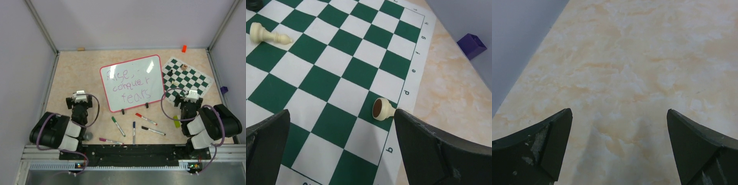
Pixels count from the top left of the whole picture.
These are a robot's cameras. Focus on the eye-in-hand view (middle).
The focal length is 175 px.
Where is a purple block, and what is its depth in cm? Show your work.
Location: (471, 46)
Edge pixels: (464, 35), (478, 54)
Size in the image = √((478 - 464)² + (54 - 35)²) = 24 px
True size ≈ 4.0 cm
Depth = focal length · true size / size in the image = 175 · 4.0 / 24 = 29.2 cm
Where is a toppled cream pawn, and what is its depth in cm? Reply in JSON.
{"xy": [269, 34], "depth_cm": 20.9}
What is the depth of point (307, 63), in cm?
21.2
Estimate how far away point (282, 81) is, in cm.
19.5
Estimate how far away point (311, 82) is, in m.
0.200
